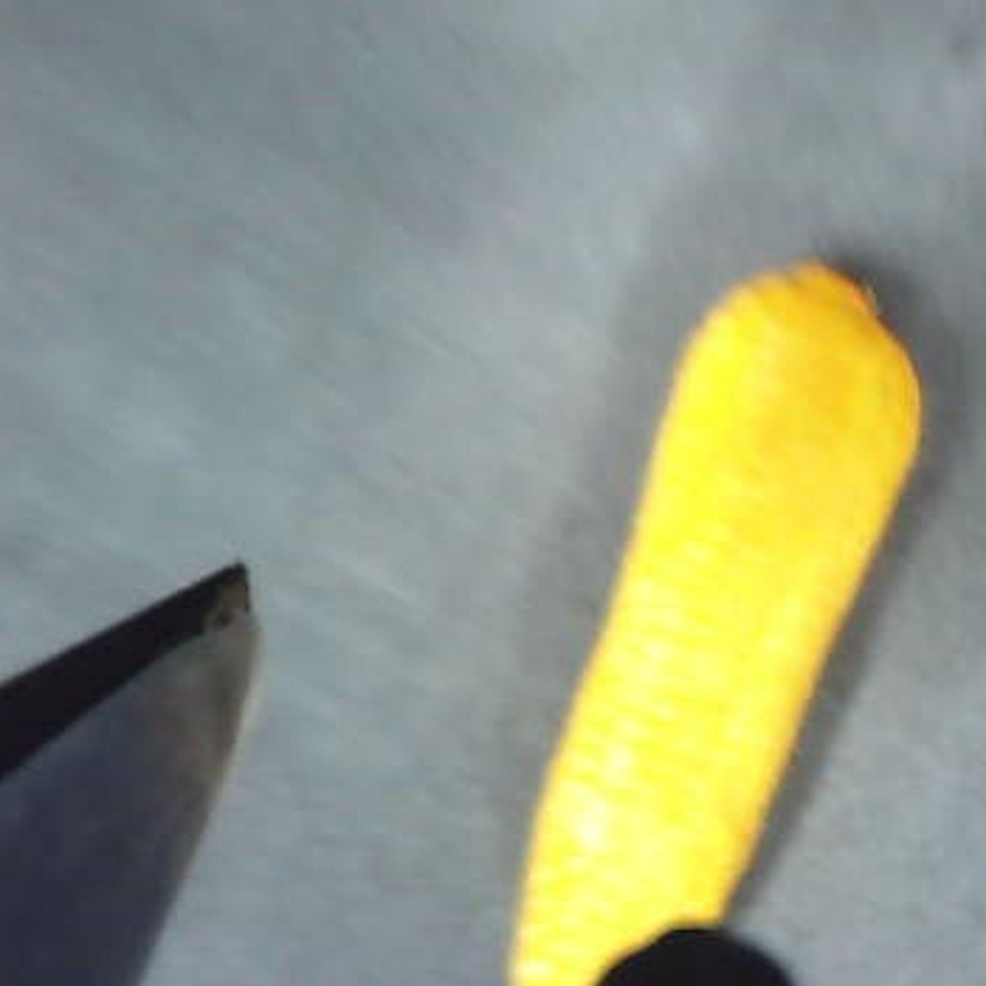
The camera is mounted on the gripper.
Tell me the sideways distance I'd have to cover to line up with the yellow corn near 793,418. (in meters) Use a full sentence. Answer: The TCP must translate sideways to align with the yellow corn near 793,418, by 0.021 m right.
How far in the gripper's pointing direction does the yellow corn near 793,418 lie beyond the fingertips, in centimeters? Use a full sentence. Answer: The approach depth from the fingertips to the yellow corn near 793,418 is about 8.5 cm.
